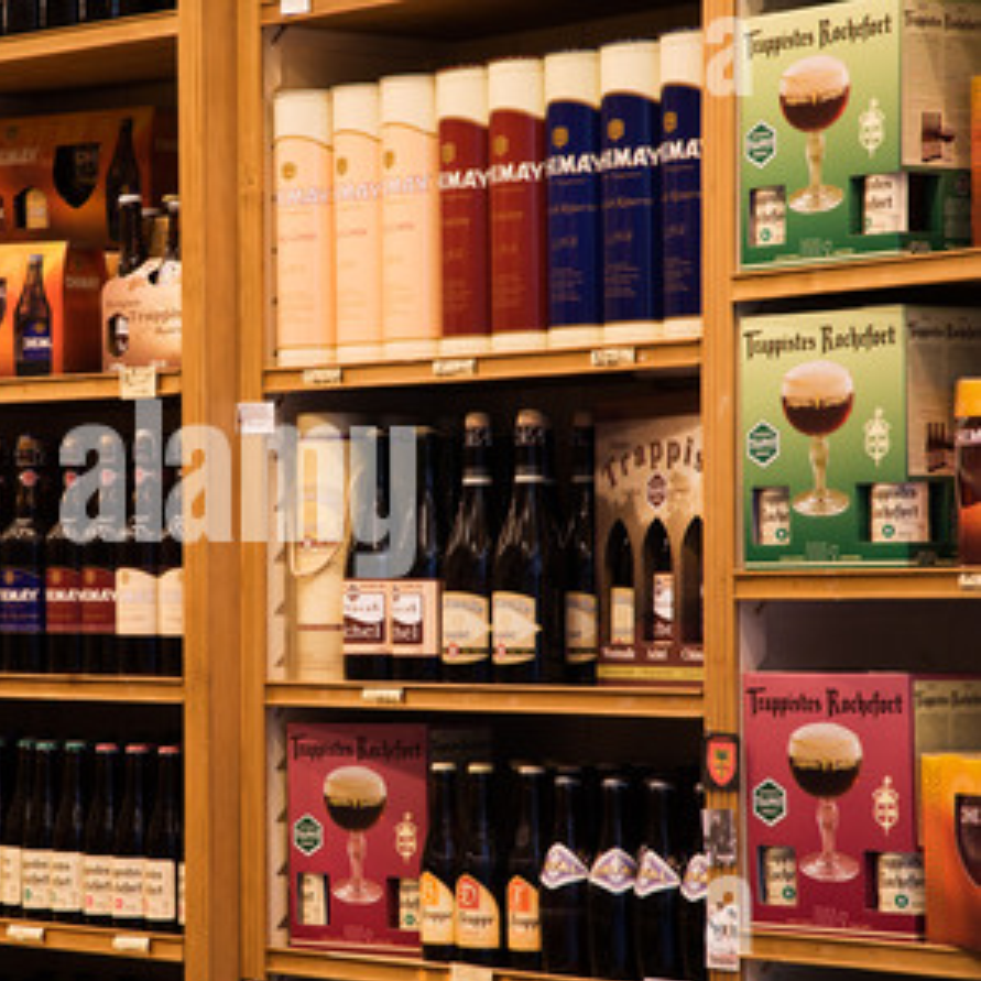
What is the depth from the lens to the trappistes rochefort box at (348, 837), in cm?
337.7
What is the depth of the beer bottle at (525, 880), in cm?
320.9
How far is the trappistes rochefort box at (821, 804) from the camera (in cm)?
285.2
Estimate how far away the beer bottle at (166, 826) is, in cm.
353.3
